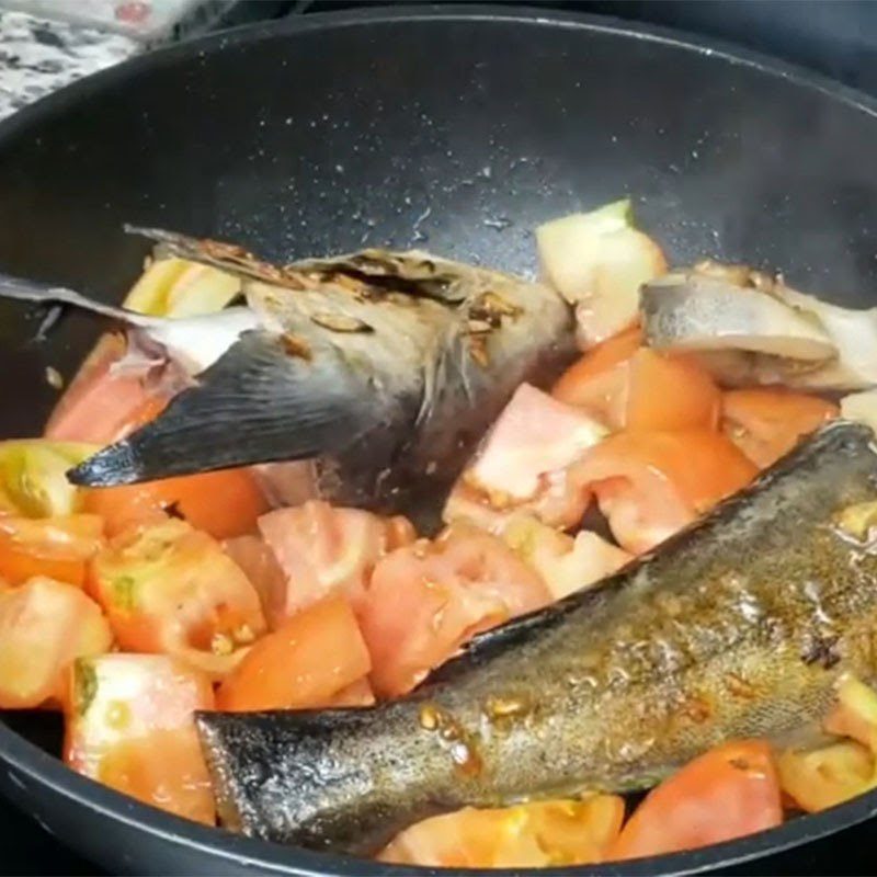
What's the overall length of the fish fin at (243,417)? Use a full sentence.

The estimated length of the fish fin at (243,417) is 2.6 inches.

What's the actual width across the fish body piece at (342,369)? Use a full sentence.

The true width of the fish body piece at (342,369) is 2.2 inches.

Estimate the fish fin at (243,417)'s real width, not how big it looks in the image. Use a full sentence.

The breadth of the fish fin at (243,417) is about 1.0 inches.

